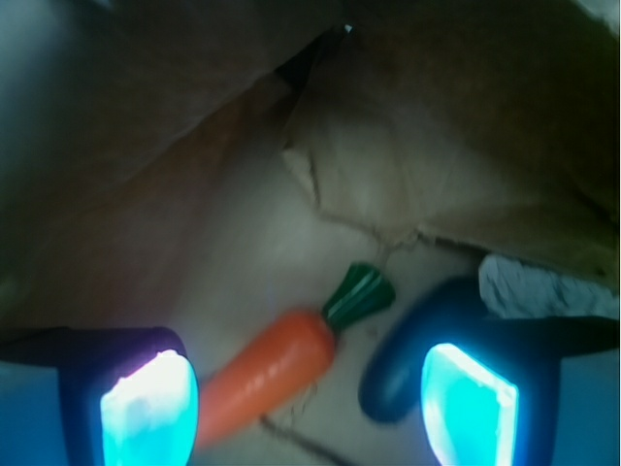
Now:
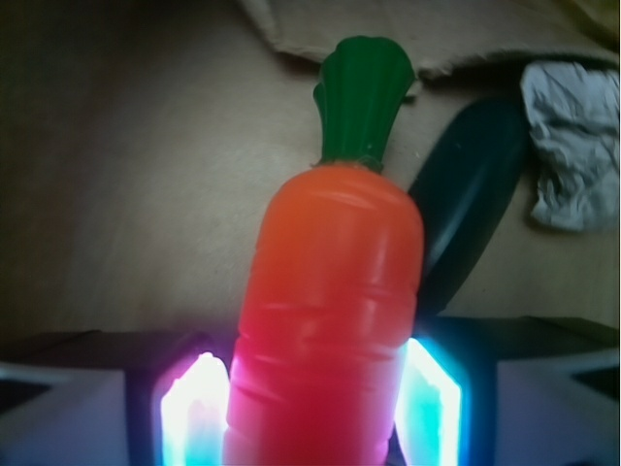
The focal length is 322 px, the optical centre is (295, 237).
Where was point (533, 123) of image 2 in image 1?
[483, 296]
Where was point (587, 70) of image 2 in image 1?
[529, 269]
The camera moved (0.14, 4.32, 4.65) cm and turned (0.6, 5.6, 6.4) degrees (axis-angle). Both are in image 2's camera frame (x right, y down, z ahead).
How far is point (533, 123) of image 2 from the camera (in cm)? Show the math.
Match in image 1: (483, 296)
Lens distortion: too large to triangulate
Depth by eye: about 7.3 cm
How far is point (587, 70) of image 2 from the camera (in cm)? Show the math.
Match in image 1: (529, 269)
Lens distortion: too large to triangulate
Depth by eye: about 6.7 cm
